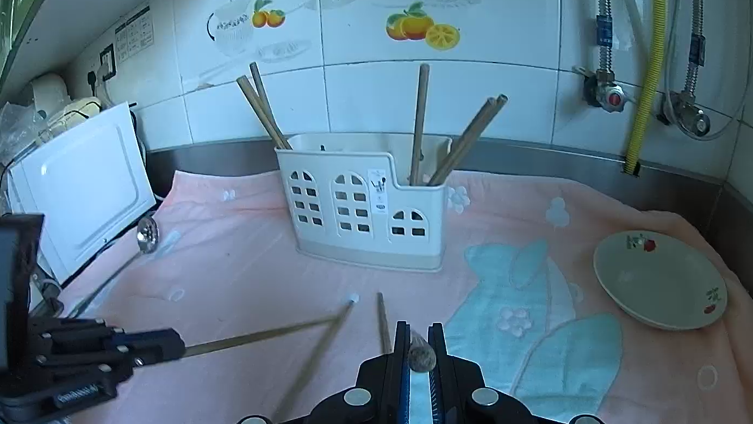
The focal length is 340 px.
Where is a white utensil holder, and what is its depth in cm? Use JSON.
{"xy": [353, 206], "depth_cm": 35.4}
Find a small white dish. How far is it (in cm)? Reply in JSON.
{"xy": [664, 282], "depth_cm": 32.8}
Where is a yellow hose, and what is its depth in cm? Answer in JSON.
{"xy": [658, 63], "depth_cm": 29.1}
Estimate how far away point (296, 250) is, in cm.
42.6
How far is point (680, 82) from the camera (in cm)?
29.8
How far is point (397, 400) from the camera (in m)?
0.073
